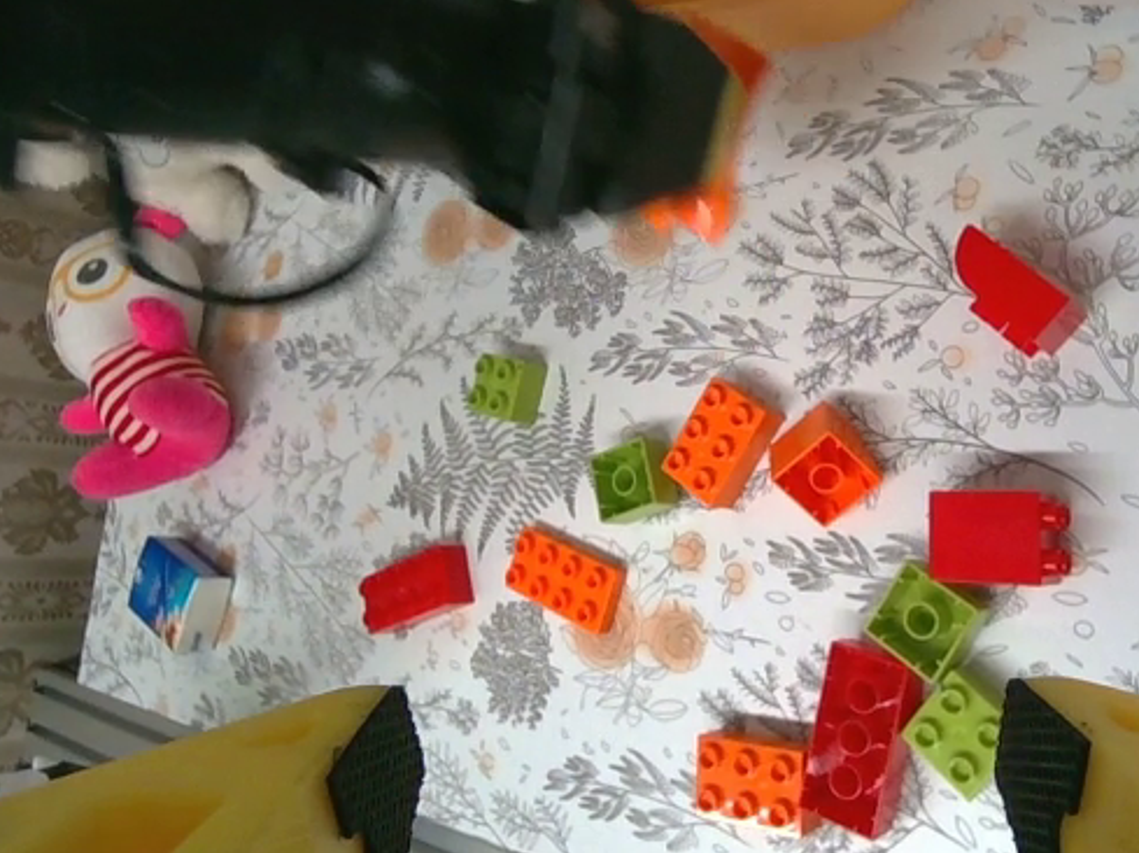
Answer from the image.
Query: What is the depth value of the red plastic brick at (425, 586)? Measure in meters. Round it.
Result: Approximately 0.47 meters.
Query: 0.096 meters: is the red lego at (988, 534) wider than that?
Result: Nope.
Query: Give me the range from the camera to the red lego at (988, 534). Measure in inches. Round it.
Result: Approximately 12 inches.
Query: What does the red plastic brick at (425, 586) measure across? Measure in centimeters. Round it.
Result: Approximately 3 centimeters.
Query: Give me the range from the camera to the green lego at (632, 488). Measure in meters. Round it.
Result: Approximately 0.41 meters.
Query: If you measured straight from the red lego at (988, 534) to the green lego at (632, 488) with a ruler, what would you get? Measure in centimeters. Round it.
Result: Approximately 16 centimeters.
